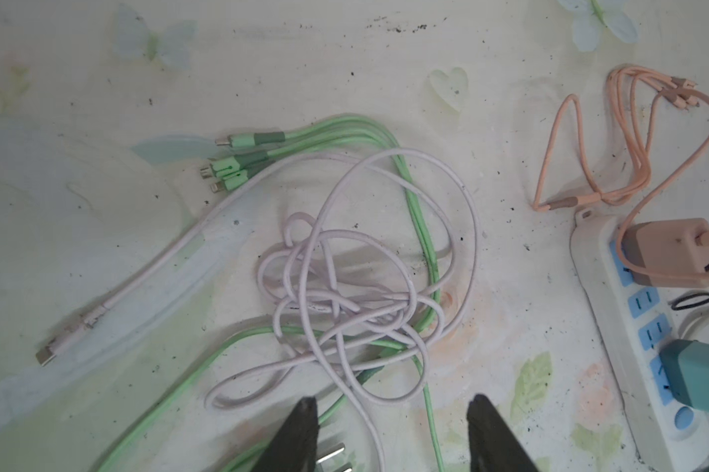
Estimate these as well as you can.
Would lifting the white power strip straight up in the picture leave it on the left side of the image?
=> no
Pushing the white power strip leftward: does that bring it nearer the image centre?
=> yes
